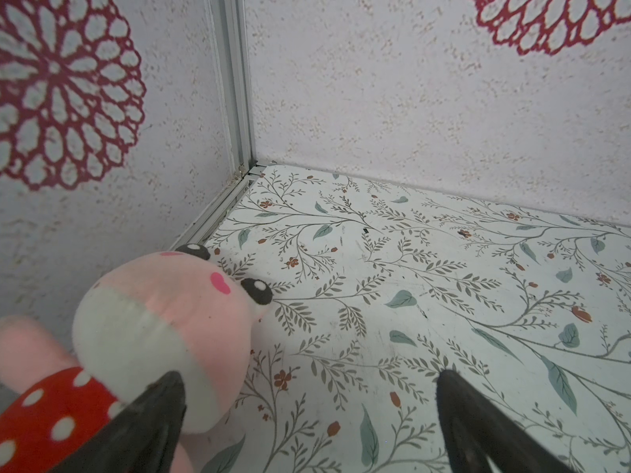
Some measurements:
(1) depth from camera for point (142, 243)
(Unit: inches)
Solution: 12 in
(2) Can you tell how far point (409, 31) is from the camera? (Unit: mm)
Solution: 334 mm
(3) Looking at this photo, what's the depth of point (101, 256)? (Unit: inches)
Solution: 11 in
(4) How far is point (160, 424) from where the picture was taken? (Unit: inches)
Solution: 3 in
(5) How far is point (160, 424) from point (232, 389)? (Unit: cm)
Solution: 9 cm
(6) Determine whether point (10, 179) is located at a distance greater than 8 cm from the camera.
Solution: Yes
